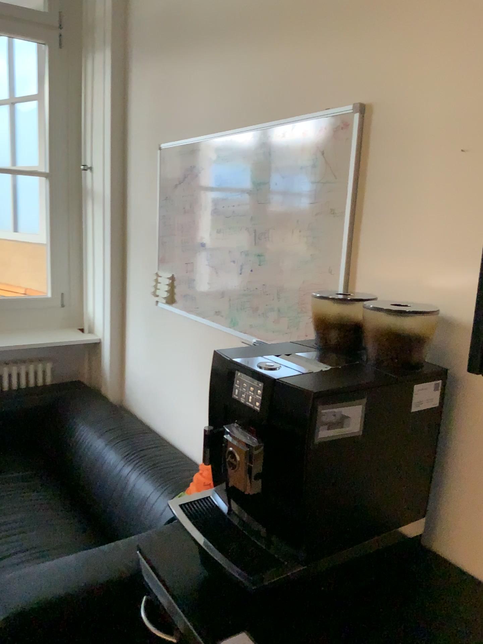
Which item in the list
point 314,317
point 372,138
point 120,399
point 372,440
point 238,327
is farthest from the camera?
point 120,399

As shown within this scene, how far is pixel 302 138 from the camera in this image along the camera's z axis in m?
1.51

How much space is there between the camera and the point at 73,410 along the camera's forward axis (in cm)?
274

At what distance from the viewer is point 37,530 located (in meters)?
2.02

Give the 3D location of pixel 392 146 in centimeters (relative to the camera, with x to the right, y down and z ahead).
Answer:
(36, -40, 127)

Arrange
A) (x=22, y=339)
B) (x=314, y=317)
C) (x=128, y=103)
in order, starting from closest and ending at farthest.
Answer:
(x=314, y=317) < (x=128, y=103) < (x=22, y=339)

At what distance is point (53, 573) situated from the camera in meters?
1.43

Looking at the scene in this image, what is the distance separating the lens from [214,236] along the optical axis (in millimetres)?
1970

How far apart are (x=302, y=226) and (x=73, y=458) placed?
5.32 feet

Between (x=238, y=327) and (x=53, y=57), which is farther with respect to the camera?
(x=53, y=57)

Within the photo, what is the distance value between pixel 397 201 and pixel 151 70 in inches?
62.0

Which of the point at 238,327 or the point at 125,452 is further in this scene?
the point at 125,452

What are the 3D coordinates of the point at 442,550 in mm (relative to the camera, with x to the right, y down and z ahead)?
(454, 530, 1200)

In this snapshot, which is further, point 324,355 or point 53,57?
point 53,57

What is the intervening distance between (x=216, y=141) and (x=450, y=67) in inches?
37.8

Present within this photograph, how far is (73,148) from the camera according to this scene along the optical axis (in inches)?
121

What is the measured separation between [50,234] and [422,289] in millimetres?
2574

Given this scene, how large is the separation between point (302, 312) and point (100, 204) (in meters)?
1.82

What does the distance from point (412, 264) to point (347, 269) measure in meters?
0.22

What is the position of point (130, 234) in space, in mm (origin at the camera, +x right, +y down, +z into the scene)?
(-548, -404, 2670)

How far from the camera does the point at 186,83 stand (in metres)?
2.10

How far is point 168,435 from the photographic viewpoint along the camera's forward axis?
236 centimetres

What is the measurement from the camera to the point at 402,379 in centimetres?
105
